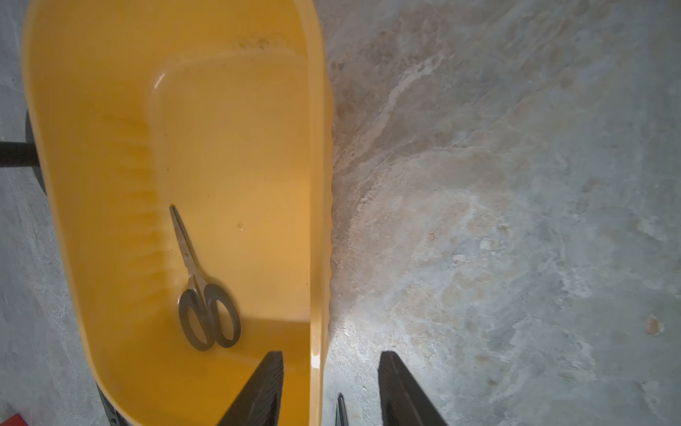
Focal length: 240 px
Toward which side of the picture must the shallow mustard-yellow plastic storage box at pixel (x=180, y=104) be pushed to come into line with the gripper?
right
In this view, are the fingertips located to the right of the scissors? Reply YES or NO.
YES
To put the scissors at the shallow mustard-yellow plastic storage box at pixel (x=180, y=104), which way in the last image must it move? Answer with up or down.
up
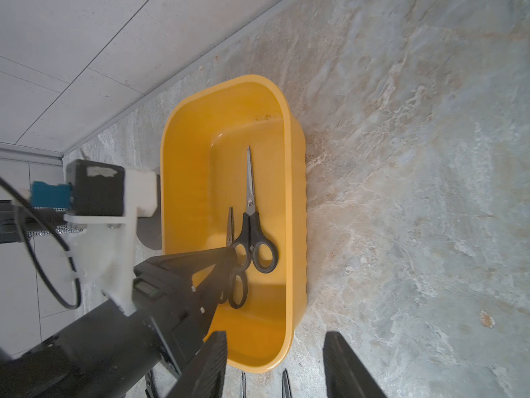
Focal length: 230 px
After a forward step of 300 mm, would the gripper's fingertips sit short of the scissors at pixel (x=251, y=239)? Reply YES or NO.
NO
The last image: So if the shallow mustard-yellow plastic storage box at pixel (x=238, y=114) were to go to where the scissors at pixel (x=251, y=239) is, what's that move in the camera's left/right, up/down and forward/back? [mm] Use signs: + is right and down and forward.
(15, 136, 4)
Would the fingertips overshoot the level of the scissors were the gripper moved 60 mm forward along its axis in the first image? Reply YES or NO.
NO
